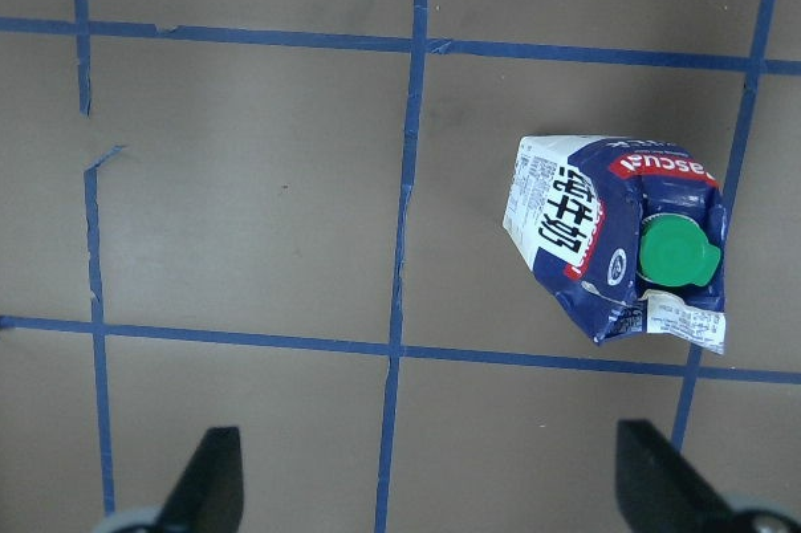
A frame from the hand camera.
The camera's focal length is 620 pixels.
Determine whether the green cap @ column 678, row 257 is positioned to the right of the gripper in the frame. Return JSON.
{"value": true}
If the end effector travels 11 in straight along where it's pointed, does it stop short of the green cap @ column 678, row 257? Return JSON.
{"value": false}
